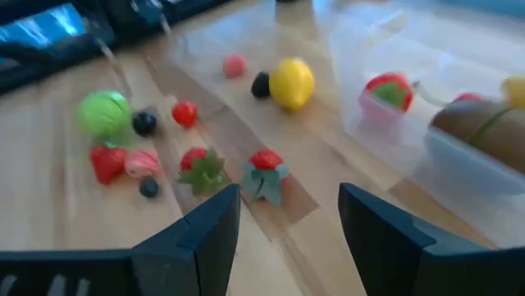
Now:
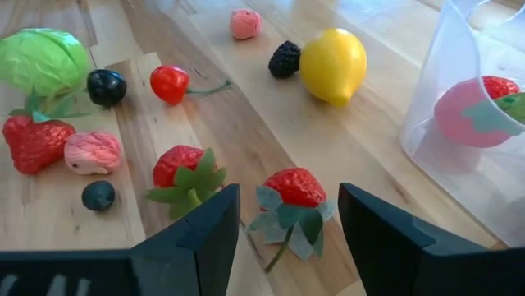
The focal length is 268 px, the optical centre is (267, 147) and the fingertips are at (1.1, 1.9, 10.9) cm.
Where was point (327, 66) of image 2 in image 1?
[285, 84]
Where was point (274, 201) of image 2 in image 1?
[251, 169]
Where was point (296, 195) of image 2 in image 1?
[262, 164]
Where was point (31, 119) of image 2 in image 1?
[104, 147]
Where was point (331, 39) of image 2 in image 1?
[287, 65]
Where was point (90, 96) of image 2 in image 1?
[135, 130]
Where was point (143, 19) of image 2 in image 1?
[163, 73]
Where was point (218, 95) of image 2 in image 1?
[218, 117]
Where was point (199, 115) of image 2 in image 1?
[207, 131]
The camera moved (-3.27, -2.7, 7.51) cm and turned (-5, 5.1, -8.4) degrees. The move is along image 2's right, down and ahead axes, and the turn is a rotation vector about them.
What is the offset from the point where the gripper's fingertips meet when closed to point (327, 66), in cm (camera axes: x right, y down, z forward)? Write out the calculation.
Match in image 1: (285, 84)
Lens distortion: small
With the camera's turn undone = (285, 84) rotated by (5, -5.1, 8.4) degrees = (272, 61)
Disparity in x = 272 - 327 = -55 px
Pixels from centre = 272 - 267 = 5 px
Depth = (focal length * move right - pixels from centre * move ahead) / disparity = (268 * (-3.27) - 5 * 7.51) / (-55) = (-876.36 - 37.55) / (-55) = -913.91 / (-55) = 16.6 cm
Right of the camera = (x - centre x) * depth / focal length = (327 - 267) * 16.6 / 268 = 3.7 cm
Down from the camera = (y - centre y) * depth / focal length = (66 - 147) * 16.6 / 268 = -5.0 cm
From the fingertips = (right, down, depth) - fingertips = (3.7, -5.0, 16.6) - (1.1, 1.9, 10.9) = (2.6, -6.9, 5.7) cm
Would closing now pinch that exact spot? no
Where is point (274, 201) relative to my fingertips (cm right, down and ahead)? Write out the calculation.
Match in image 1: (251, 169)
Lens distortion: small
With the camera's turn undone = (251, 169) rotated by (5, -5.1, 8.4) degrees = (226, 141)
Disparity in y = 141 - 201 = -60 px
Pixels from centre = 141 - 147 = -6 px
Depth = (focal length * move down - pixels from centre * move ahead) / disparity = (268 * (-2.7) - (-6) * 7.51) / (-60) = (-723.6 - (-45.06)) / (-60) = -678.54 / (-60) = 11.3 cm
Right of the camera = (x - centre x) * depth / focal length = (274 - 267) * 11.3 / 268 = 0.3 cm
Down from the camera = (y - centre y) * depth / focal length = (201 - 147) * 11.3 / 268 = 2.3 cm
From the fingertips = (right, down, depth) - fingertips = (0.3, 2.3, 11.3) - (1.1, 1.9, 10.9) = (-0.8, 0.4, 0.4) cm
Would closing now pinch that exact spot? yes
